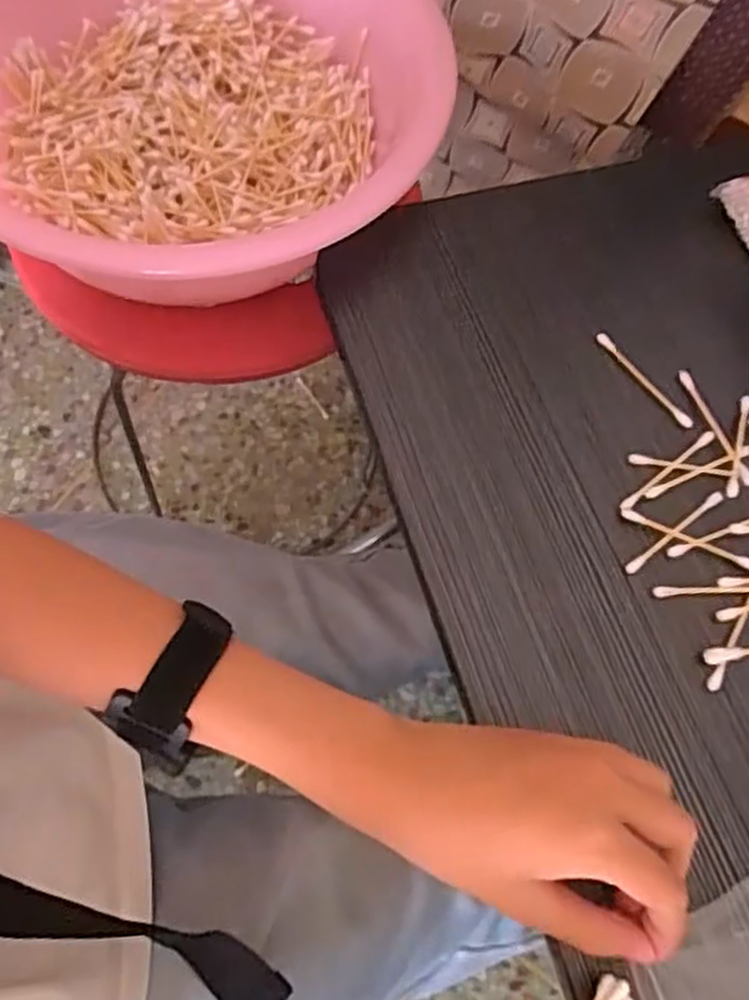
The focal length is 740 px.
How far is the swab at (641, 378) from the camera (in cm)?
41.9
